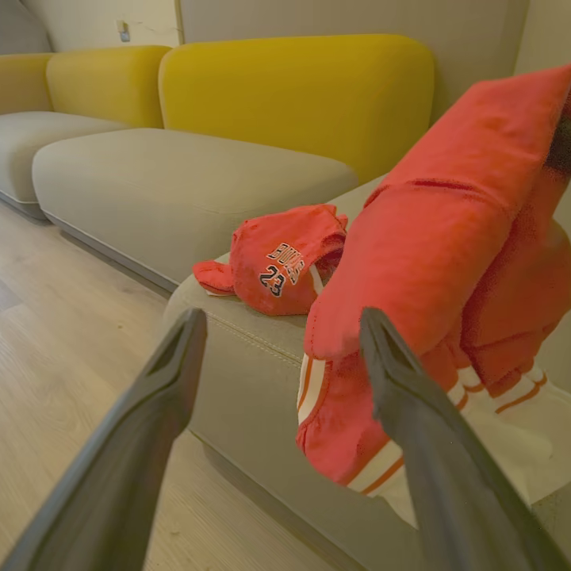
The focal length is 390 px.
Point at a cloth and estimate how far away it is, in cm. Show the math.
Position in the image: (275, 272)
Opposite edges: (250, 305), (285, 212)
Apparent size = √((285 - 250)² + (305 - 212)²) = 99 px
Real size ≈ 11.8 cm
Depth = focal length × real size / apparent size = 390 × 11.8 / 99 = 46.5 cm
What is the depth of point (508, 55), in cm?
115.2
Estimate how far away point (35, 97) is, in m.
2.31
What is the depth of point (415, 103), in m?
1.18
